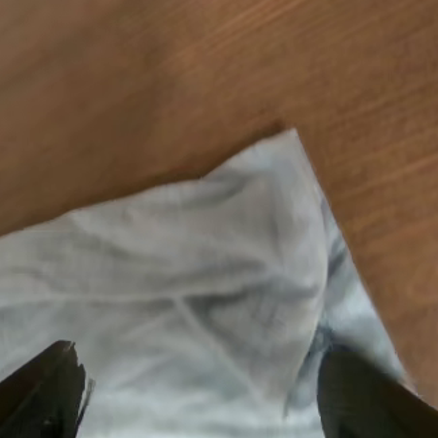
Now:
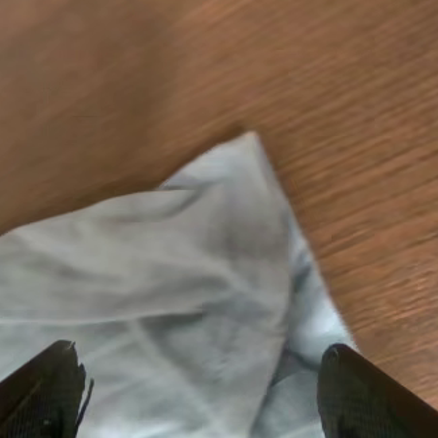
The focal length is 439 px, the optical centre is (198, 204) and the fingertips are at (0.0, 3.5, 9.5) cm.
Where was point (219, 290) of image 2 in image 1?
[260, 272]
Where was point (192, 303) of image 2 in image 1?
[234, 284]
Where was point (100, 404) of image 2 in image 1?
[143, 375]
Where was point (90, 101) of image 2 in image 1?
[141, 97]
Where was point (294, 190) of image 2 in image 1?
[331, 184]
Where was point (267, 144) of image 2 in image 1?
[306, 141]
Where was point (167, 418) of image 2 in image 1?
[209, 387]
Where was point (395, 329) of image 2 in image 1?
[422, 312]
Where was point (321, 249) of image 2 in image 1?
[355, 239]
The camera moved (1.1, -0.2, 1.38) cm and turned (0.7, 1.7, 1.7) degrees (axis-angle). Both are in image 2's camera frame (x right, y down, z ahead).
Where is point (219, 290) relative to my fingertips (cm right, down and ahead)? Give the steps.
Same point in image 1: (260, 272)
Lens distortion: small
With the camera's turn undone = (260, 272) rotated by (-0.7, -1.7, -1.7) degrees = (249, 276)
Parallax in x = 249 - 219 = 30 px
Pixels from centre = 249 - 198 = 51 px
Depth = (focal length × move right - pixels from centre × move ahead) / parallax = (439 × 1.1 - 51 × 1.38) / 30 = (482.9 - 70.38) / 30 = 412.52 / 30 = 13.8 cm
Right of the camera = (x - centre x) × depth / focal length = (219 - 198) × 13.8 / 439 = 0.7 cm
Down from the camera = (y - centre y) × depth / focal length = (290 - 204) × 13.8 / 439 = 2.7 cm
Offset = (right, down, depth) - fingertips = (0.7, 2.7, 13.8) - (0.0, 3.5, 9.5) = (0.7, -0.8, 4.3) cm
Between the fingers? no
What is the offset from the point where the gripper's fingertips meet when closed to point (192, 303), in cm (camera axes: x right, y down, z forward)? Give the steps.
Same point in image 1: (234, 284)
Lens distortion: small
With the camera's turn undone = (234, 284) rotated by (-0.7, -1.7, -1.7) degrees = (223, 288)
Parallax in x = 223 - 192 = 31 px
Pixels from centre = 223 - 198 = 25 px
Depth = (focal length × move right - pixels from centre × move ahead) / parallax = (439 × 1.1 - 25 × 1.38) / 31 = (482.9 - 34.5) / 31 = 448.4 / 31 = 14.5 cm
Right of the camera = (x - centre x) × depth / focal length = (192 - 198) × 14.5 / 439 = -0.2 cm
Down from the camera = (y - centre y) × depth / focal length = (303 - 204) × 14.5 / 439 = 3.3 cm
Offset = (right, down, depth) - fingertips = (-0.2, 3.3, 14.5) - (0.0, 3.5, 9.5) = (-0.2, -0.2, 5.0) cm
Between the fingers? no
